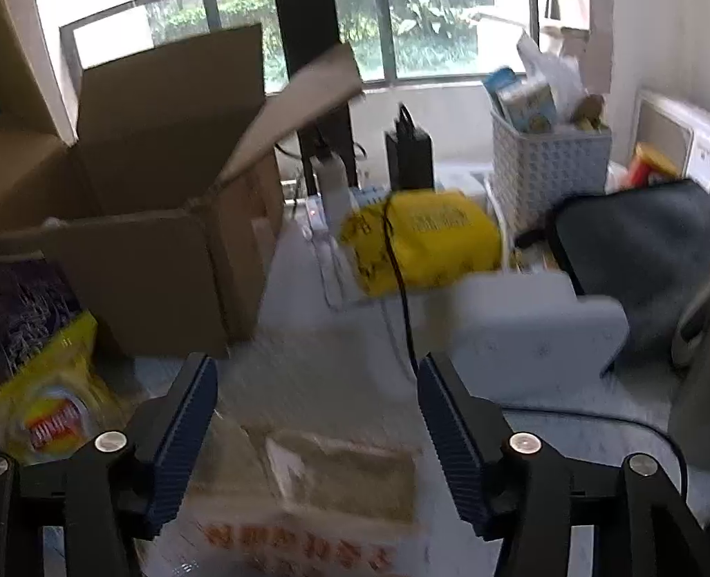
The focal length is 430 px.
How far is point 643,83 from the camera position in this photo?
1608mm

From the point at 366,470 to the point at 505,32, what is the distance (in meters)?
2.11

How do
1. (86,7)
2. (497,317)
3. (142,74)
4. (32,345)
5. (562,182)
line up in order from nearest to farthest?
(497,317) < (32,345) < (562,182) < (142,74) < (86,7)

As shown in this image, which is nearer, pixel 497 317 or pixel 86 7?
pixel 497 317

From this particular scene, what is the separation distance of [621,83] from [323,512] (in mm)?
2261

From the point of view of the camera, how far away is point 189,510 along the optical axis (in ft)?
0.53

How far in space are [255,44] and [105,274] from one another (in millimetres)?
324

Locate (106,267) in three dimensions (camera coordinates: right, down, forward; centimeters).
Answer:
(-17.2, -1.1, 26.1)

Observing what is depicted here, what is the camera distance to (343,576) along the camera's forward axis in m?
0.16

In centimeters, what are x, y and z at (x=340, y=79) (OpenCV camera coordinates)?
(-0.8, -14.6, 27.3)

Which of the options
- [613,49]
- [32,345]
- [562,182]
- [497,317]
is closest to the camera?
[497,317]

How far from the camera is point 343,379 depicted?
0.976 ft

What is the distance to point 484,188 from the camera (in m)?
0.45

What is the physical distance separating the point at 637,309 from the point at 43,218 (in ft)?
1.90

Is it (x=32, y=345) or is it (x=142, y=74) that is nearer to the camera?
(x=32, y=345)

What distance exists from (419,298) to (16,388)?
314mm

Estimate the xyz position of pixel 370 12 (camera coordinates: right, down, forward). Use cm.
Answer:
(9.3, -120.2, 158.7)

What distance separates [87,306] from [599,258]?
1.273 feet

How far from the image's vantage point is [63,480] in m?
0.06

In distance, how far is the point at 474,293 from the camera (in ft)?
0.83

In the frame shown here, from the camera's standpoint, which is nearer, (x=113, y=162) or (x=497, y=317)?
(x=497, y=317)

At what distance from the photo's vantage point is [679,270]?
0.847 feet

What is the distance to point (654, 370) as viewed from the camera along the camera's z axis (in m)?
0.25
